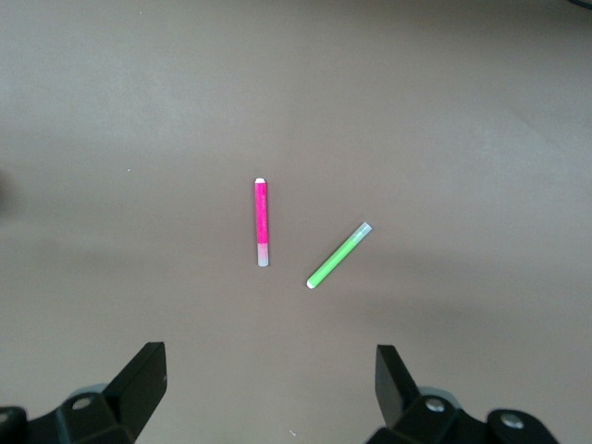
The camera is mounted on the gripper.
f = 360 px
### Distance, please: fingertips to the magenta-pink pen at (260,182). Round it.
38cm away.

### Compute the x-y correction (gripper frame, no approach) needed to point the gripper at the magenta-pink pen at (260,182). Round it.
You'd move 4cm left and 8cm up.

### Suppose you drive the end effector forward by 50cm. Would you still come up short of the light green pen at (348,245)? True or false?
False

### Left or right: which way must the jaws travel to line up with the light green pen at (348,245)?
That's right.

